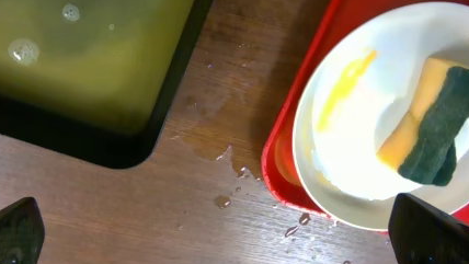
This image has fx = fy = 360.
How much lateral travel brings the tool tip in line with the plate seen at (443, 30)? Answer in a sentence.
The arm's lateral step to align the jaws with the plate seen at (443, 30) is 0.169 m to the right.
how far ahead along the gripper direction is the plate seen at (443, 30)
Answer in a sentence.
Looking down the gripper's axis, the fingertips are behind the plate seen at (443, 30) by 0.188 m.
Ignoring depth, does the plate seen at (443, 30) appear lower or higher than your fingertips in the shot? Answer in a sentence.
In the shot, the plate seen at (443, 30) appears higher than the fingertips.
